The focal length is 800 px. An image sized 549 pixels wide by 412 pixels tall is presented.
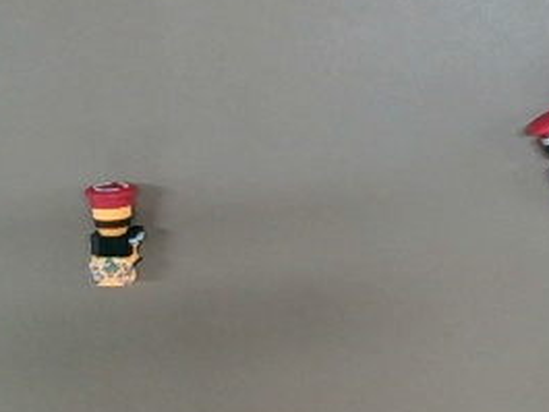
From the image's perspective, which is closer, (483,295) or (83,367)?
(483,295)

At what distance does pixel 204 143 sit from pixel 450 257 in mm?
217

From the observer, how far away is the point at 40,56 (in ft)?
2.149

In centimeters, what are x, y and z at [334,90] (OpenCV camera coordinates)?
(4.8, -9.2, 62.9)

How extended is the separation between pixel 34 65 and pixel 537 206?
415mm

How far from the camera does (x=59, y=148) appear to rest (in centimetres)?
66.5

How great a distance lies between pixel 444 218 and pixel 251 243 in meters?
0.156

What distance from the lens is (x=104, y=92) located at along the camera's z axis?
0.653 m

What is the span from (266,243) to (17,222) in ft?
0.661

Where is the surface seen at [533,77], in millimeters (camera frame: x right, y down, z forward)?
(203, -101, 606)

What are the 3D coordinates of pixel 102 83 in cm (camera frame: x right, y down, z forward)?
(-13.4, -9.7, 65.2)

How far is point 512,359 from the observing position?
64.5cm

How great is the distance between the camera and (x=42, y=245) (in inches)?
26.76

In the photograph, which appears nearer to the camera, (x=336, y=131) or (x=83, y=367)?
(x=336, y=131)

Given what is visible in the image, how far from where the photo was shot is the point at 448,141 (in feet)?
2.046

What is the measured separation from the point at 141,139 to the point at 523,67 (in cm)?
30.7

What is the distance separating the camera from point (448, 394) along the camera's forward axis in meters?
0.657

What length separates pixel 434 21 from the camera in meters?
0.610

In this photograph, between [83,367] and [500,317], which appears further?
[83,367]

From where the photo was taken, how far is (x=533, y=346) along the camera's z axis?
0.641m

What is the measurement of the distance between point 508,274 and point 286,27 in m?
0.265
